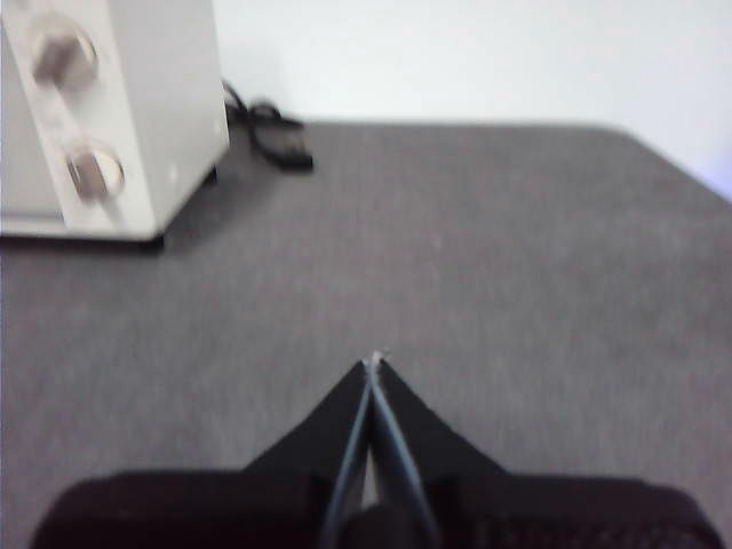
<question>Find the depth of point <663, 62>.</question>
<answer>About 722 millimeters</answer>
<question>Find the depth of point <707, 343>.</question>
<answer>About 337 millimeters</answer>
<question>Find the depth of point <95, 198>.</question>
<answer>About 343 millimeters</answer>
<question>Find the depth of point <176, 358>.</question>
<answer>About 305 millimeters</answer>
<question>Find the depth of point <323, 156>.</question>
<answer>About 604 millimeters</answer>
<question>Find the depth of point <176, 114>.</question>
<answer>About 396 millimeters</answer>
